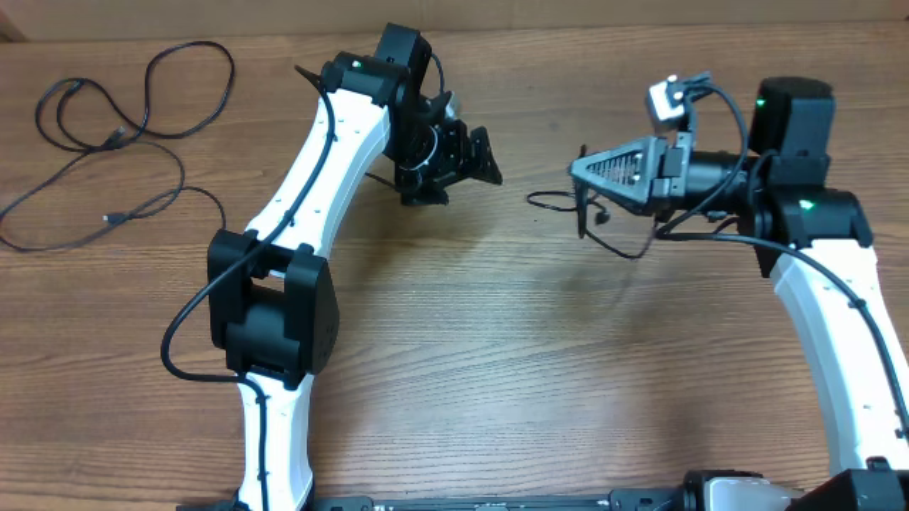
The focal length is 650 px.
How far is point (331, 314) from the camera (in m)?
0.556
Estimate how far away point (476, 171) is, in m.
0.746
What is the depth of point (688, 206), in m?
0.609
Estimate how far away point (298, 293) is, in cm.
49.9
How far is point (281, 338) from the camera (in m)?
0.535
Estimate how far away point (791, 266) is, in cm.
50.2
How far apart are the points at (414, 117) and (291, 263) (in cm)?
28.5
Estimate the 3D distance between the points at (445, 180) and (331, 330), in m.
0.266
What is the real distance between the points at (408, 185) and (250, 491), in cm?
37.6
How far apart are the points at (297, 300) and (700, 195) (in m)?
0.372
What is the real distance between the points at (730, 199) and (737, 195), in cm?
0.9
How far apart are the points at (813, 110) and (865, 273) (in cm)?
13.9
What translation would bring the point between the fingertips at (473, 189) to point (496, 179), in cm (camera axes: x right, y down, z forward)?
2.7, -0.7, -4.8
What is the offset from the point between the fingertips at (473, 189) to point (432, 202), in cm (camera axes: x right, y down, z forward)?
-5.3, 1.8, -1.1
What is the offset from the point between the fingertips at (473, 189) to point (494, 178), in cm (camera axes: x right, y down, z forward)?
2.5, -0.9, -5.2
